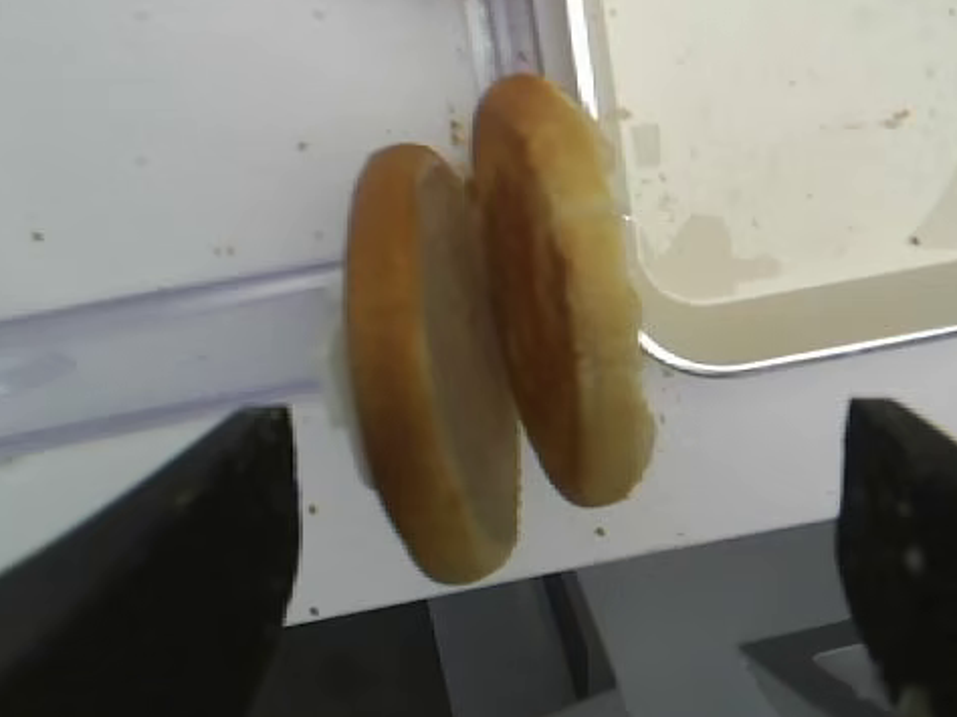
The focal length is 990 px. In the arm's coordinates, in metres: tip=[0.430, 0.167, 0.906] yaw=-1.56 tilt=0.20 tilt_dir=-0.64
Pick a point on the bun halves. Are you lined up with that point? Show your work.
Bun halves: at (481, 320)
Going straight down, the gripper lands at: (524, 327)
Offset right in the picture ≈ -0.007 m
Offset up in the picture ≈ -0.004 m
Picture right, in the arm's axes = (cos(yaw), sin(yaw)) = (cos(-1.56), sin(-1.56)) = (0.011, -1.000)
Picture up, in the arm's axes = (-sin(yaw), cos(yaw)) = (1.000, 0.011)
Move = offset right × picture right + offset up × picture up = -0.007 × (0.011, -1.000) + (-0.004) × (1.000, 0.011) = (-0.004, 0.007) m
Target = tip + move = (0.430, 0.167) + (-0.004, 0.007) = (0.426, 0.174) m
Distance to move = √((-0.004)² + 0.007²) = 0.008 m
Lined up (within 0.02 m)? 0.008 < 0.02, so yes
